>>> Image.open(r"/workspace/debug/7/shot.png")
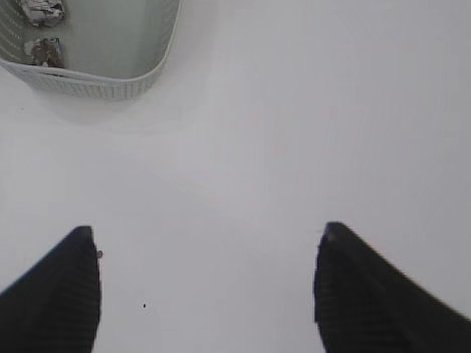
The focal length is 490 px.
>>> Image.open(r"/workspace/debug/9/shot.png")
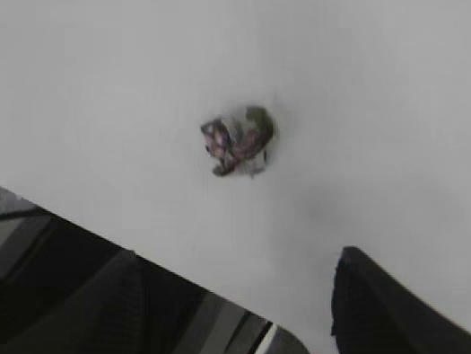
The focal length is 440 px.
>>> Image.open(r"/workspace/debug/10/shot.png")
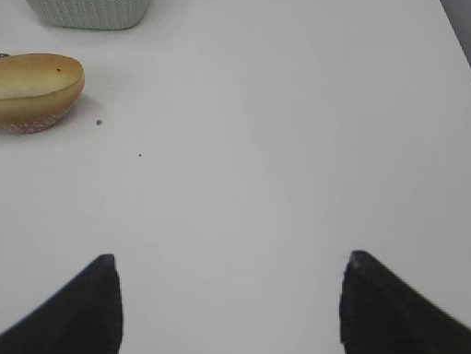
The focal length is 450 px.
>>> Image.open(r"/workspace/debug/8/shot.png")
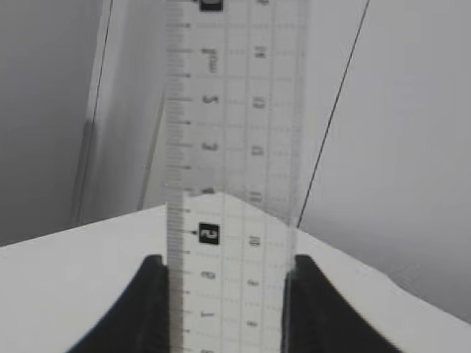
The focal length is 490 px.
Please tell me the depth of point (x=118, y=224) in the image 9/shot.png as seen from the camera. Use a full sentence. The camera sees point (x=118, y=224) in the image 9/shot.png at a depth of 12.2 in.
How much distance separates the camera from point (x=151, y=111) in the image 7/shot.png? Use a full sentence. The z-distance from the camera to point (x=151, y=111) in the image 7/shot.png is 18.2 in.
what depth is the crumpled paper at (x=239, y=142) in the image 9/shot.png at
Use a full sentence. The camera is separated from the crumpled paper at (x=239, y=142) in the image 9/shot.png by 10.1 in.
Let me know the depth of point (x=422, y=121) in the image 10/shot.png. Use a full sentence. Point (x=422, y=121) in the image 10/shot.png has a depth from the camera of 18.4 in.
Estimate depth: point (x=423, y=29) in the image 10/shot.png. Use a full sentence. From the lens, point (x=423, y=29) in the image 10/shot.png is about 22.2 in away.
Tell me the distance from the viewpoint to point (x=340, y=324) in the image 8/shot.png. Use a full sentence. The range from the camera to point (x=340, y=324) in the image 8/shot.png is 3.4 in.
